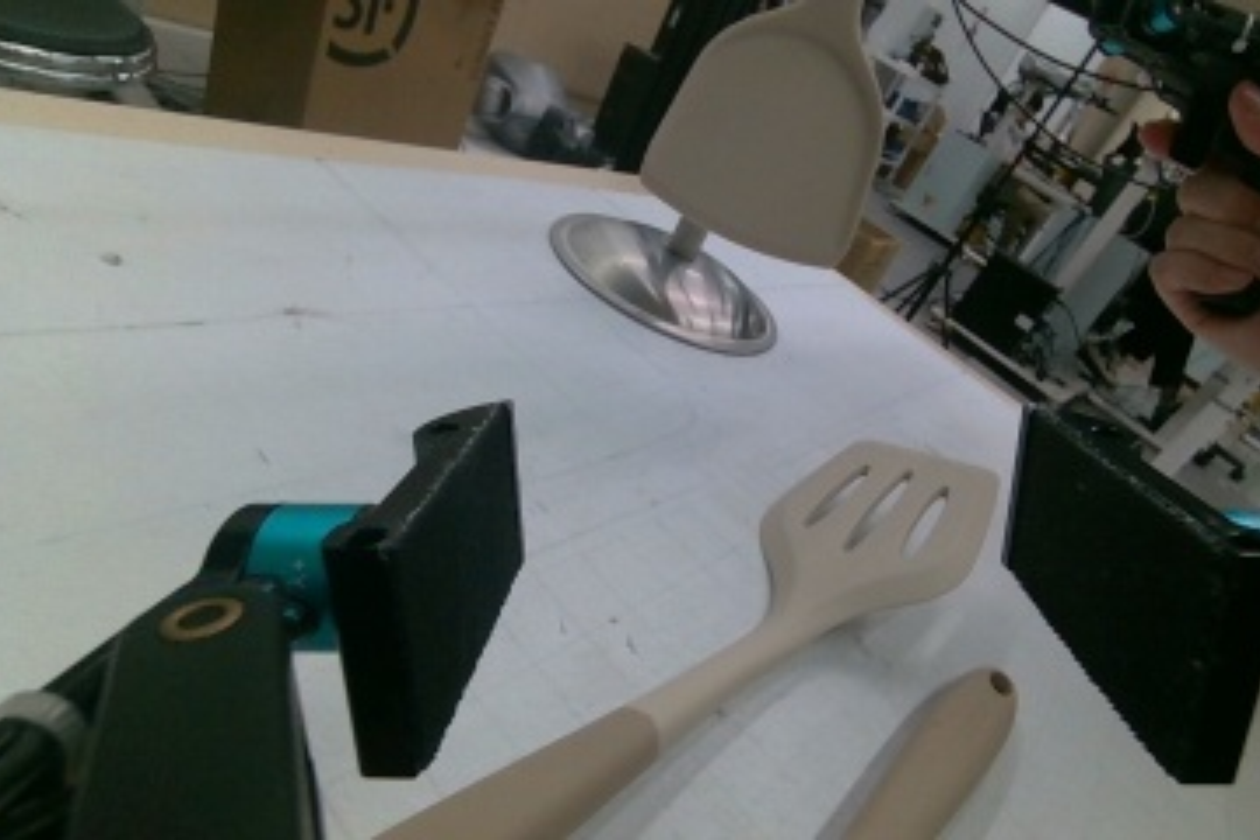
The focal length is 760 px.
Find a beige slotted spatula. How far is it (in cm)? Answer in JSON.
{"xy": [876, 530], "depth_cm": 28.1}
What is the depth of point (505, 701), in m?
0.185
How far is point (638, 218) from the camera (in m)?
0.533
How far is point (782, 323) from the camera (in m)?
0.494
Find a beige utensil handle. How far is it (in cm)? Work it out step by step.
Position in the image: (943, 761)
Edge pixels: (908, 744), (973, 787)
Apparent size = √((973 − 908)² + (787 − 744)²) = 78 px
Actual size ≈ 2.1 cm
Distance from the camera = focal length × actual size / apparent size = 760 × 2.1 / 78 = 20.5 cm
